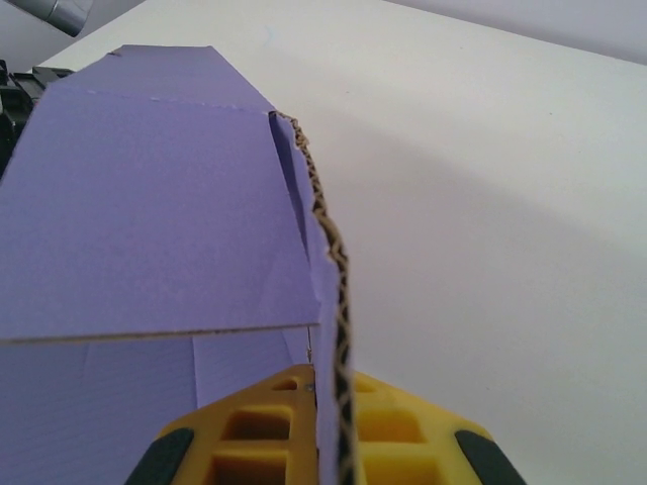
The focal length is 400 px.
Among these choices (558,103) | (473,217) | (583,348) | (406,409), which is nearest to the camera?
(406,409)

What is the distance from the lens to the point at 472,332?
262mm

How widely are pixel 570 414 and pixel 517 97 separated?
28.8 cm

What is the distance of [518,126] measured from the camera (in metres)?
0.36

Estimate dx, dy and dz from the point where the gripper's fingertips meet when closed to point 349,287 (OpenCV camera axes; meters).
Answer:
(0.016, -0.002, 0.199)

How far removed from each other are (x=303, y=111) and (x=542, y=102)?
0.23 m

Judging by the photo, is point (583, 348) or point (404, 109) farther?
point (404, 109)

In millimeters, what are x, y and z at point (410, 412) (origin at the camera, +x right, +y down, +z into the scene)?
(15, 31, 70)

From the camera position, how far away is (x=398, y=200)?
33.1 centimetres

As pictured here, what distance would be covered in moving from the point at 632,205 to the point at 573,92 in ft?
0.45

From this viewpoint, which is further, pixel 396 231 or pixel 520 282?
pixel 396 231

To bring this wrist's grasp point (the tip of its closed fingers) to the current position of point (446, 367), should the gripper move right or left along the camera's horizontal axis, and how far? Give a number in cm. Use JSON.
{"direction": "right", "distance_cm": 7.6}

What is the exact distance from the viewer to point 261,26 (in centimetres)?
51.8

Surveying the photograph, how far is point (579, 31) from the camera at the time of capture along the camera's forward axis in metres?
0.40

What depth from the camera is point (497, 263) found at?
0.29m

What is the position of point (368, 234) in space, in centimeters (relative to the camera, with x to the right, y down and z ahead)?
(3.4, -0.6, 31.5)

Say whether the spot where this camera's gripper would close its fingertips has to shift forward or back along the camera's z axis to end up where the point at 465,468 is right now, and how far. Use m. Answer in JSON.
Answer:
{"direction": "back", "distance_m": 0.039}

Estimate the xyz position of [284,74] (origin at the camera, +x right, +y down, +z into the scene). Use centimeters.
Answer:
(-4.7, -19.3, 45.2)

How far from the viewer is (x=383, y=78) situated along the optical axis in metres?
0.42

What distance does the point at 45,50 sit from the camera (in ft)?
1.85

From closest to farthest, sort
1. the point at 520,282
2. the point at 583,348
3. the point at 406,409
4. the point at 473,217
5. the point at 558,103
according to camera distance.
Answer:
the point at 406,409, the point at 583,348, the point at 520,282, the point at 473,217, the point at 558,103

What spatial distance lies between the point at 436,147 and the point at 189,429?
340mm

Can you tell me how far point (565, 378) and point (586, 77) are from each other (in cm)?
30.3

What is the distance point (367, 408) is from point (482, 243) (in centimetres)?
25.4

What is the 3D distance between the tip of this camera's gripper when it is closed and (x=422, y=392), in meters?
0.17

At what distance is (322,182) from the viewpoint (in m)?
0.35

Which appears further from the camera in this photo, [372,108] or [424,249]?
[372,108]
